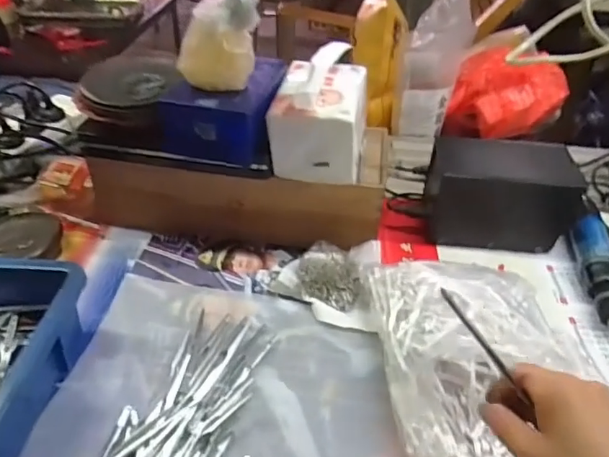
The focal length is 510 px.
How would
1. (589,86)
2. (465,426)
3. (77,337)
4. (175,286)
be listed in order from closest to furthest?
(465,426)
(77,337)
(175,286)
(589,86)

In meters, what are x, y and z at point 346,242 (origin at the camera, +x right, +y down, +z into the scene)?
(0.049, 0.017, 0.603)

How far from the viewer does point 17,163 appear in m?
0.714

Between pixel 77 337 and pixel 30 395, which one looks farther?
pixel 77 337

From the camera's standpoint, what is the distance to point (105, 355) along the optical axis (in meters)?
0.480

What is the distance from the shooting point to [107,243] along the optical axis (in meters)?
0.613

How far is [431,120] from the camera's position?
0.832 m

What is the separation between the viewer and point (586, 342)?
52.1 cm

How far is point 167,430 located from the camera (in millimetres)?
414

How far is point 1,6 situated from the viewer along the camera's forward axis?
1675mm

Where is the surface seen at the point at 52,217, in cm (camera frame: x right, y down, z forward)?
(-29.6, -1.3, 60.5)

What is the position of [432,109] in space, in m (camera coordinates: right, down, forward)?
(0.206, -0.191, 0.823)

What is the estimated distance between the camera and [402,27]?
873mm

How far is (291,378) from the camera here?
0.469 m

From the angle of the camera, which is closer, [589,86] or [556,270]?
[556,270]

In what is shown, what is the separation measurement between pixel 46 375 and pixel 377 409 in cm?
27.6

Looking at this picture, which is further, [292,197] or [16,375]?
[292,197]

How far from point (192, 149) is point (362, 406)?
296mm

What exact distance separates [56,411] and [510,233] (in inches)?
20.63

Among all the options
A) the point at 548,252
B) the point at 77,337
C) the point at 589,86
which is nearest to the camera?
the point at 77,337

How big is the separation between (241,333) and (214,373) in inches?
2.12

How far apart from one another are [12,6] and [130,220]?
1487mm

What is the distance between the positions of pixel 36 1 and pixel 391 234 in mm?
1620
